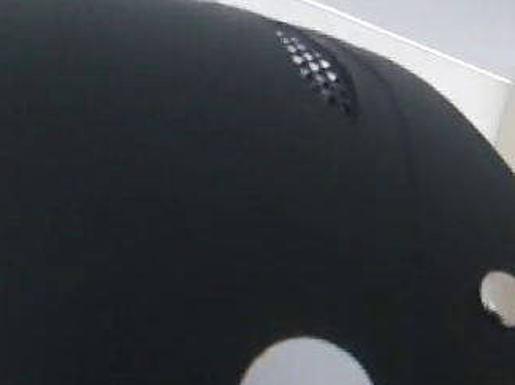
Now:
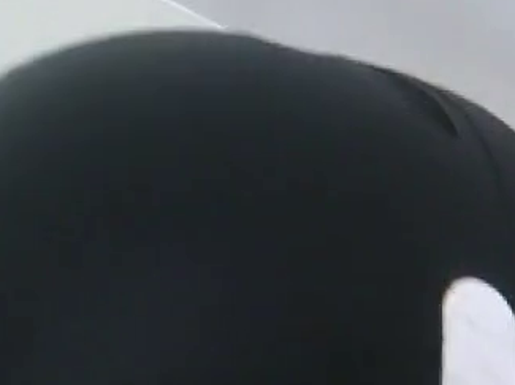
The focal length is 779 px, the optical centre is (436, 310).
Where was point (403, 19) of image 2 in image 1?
out of view
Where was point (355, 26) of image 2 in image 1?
out of view
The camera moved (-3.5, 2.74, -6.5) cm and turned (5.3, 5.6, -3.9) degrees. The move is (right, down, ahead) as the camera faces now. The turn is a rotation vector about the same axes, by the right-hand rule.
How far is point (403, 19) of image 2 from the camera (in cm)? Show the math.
Match in image 1: out of view, so can't triangulate
Depth by eye ≈ 78.2 cm
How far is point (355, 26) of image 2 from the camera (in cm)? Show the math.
Match in image 1: out of view, so can't triangulate
Depth by eye ≈ 82.0 cm
